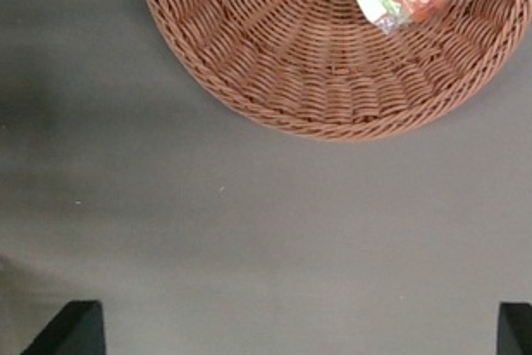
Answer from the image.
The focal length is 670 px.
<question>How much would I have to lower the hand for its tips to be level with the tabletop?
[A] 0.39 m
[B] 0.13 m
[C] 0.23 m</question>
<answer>[A] 0.39 m</answer>
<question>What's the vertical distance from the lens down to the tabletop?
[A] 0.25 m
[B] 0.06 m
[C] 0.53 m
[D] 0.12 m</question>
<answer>[C] 0.53 m</answer>
